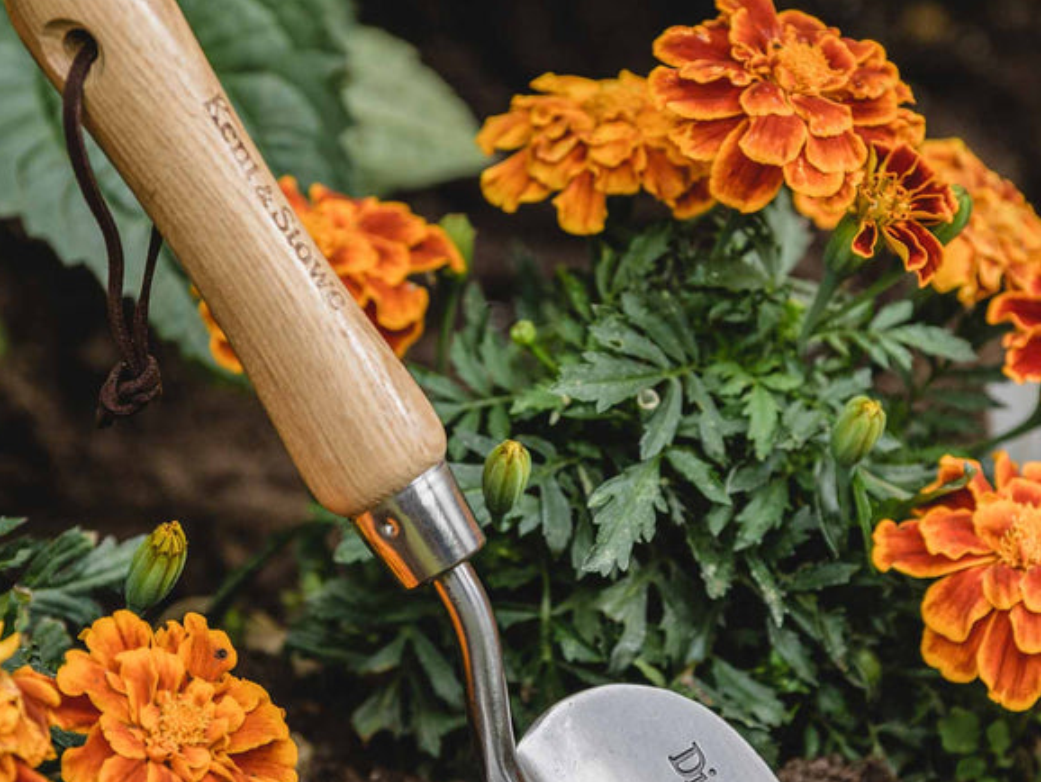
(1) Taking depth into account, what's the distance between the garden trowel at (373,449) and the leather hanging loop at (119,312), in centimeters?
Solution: 6.3 cm
